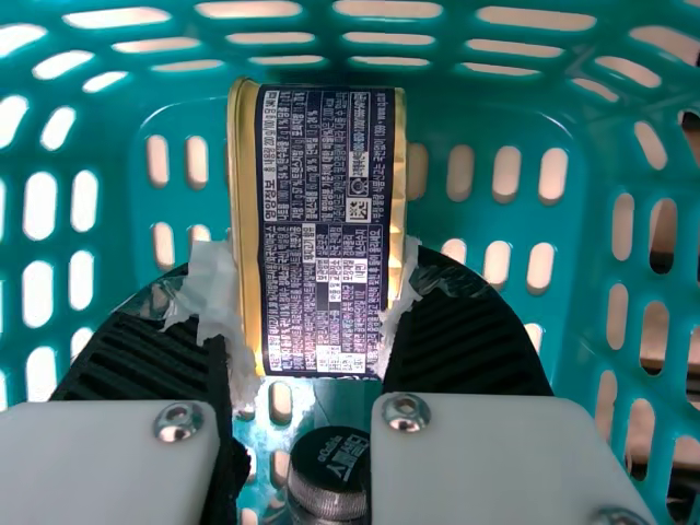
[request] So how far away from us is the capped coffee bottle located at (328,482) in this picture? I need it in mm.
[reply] Depth: 156mm.
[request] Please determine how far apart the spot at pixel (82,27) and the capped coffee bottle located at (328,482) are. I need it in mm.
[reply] Looks like 164mm.
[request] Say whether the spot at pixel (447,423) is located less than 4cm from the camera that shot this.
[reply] No.
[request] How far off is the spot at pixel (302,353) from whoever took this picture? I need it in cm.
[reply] Somewhere near 13.4cm.
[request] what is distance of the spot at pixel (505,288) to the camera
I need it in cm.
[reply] It's 18.3cm away.
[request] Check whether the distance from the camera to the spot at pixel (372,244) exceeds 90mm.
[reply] Yes.
